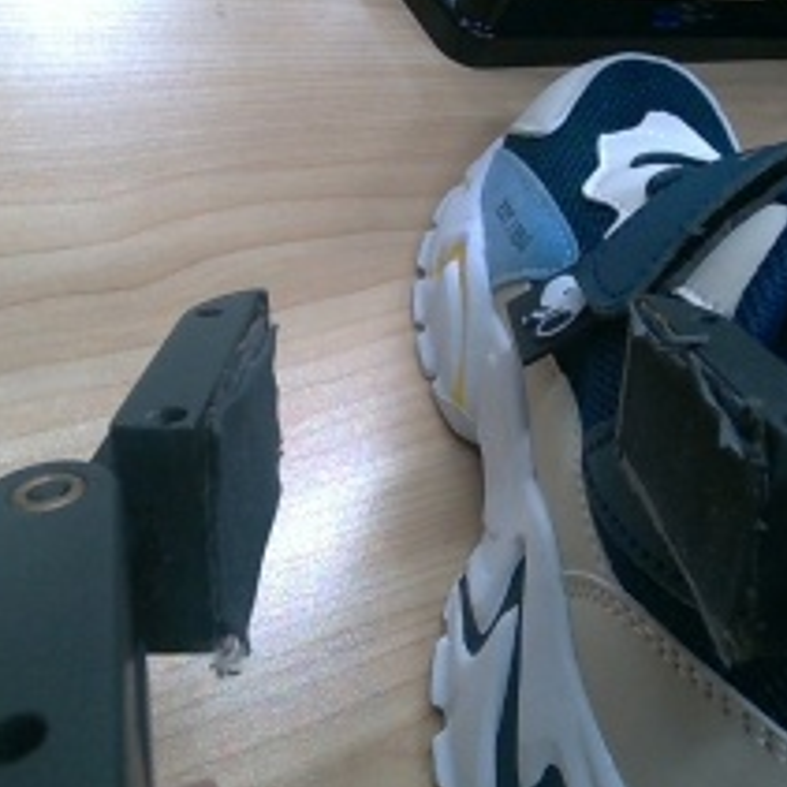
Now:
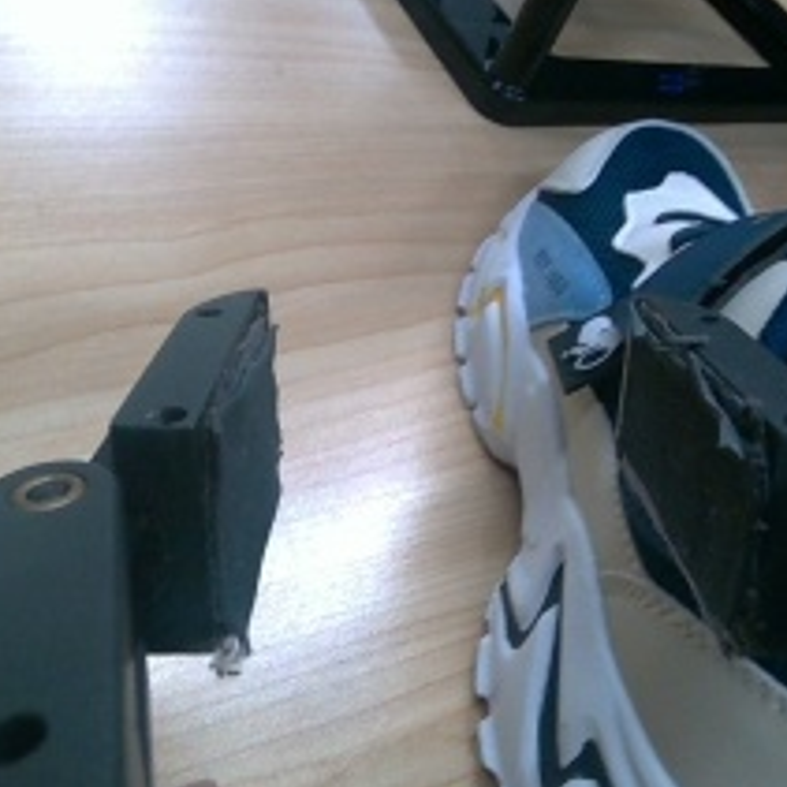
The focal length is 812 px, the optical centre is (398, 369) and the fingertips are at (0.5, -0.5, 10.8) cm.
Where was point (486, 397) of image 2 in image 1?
[446, 366]
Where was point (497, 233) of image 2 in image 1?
[461, 184]
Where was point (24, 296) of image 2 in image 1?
out of view
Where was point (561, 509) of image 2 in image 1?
[523, 494]
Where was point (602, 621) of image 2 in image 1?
[565, 626]
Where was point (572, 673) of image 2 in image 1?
[532, 685]
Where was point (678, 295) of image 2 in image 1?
[652, 250]
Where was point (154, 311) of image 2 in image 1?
[70, 281]
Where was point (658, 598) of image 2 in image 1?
[625, 604]
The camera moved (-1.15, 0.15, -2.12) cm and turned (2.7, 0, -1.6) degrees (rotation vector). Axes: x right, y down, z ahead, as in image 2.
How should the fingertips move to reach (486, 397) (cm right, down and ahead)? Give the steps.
In image 1: (446, 366)
Lens distortion: small
Corrected for the turn = (446, 366) rotated by (-2.7, 0, 1.6) degrees = (446, 406)
Shift in x = 446 - 486 = -40 px
Pixels from centre = 446 - 398 = 48 px
Depth = (focal length · move right - pixels from centre · move ahead) / shift = (812 · (-1.15) - 48 · (-2.12)) / (-40) = (-933.8 - (-101.76)) / (-40) = -832.04 / (-40) = 20.8 cm
Right of the camera = (x - centre x) · depth / focal length = (486 - 398) · 20.8 / 812 = 2.3 cm
Down from the camera = (y - centre y) · depth / focal length = (397 - 369) · 20.8 / 812 = 0.7 cm
Offset = (right, down, depth) - fingertips = (2.3, 0.7, 20.8) - (0.5, -0.5, 10.8) = (1.8, 1.2, 10.0) cm
Between the fingers? no
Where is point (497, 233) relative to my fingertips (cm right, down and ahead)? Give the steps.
In image 1: (461, 184)
Lens distortion: small
Corrected for the turn = (461, 184) rotated by (-2.7, 0, 1.6) degrees = (465, 226)
Shift in x = 465 - 497 = -32 px
Pixels from centre = 465 - 398 = 67 px
Depth = (focal length · move right - pixels from centre · move ahead) / shift = (812 · (-1.15) - 67 · (-2.12)) / (-32) = (-933.8 - (-142.04)) / (-32) = -791.76 / (-32) = 24.7 cm
Right of the camera = (x - centre x) · depth / focal length = (497 - 398) · 24.7 / 812 = 3.0 cm
Down from the camera = (y - centre y) · depth / focal length = (233 - 369) · 24.7 / 812 = -4.1 cm
Offset = (right, down, depth) - fingertips = (3.0, -4.1, 24.7) - (0.5, -0.5, 10.8) = (2.5, -3.6, 13.9) cm
Between the fingers? no
